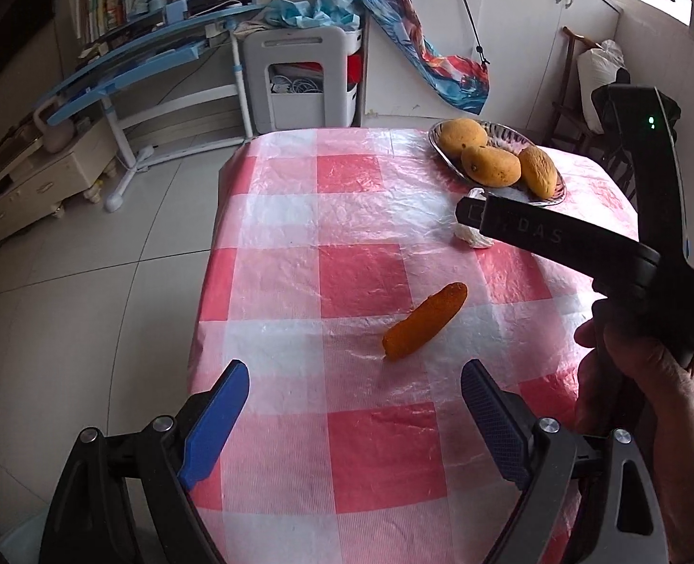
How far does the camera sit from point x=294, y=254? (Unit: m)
0.19 m
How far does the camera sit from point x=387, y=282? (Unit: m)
0.18 m
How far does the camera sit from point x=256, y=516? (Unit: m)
0.11 m
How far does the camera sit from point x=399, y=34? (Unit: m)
0.69 m
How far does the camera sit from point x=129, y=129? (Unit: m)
0.99 m
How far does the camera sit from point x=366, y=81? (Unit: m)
0.89 m
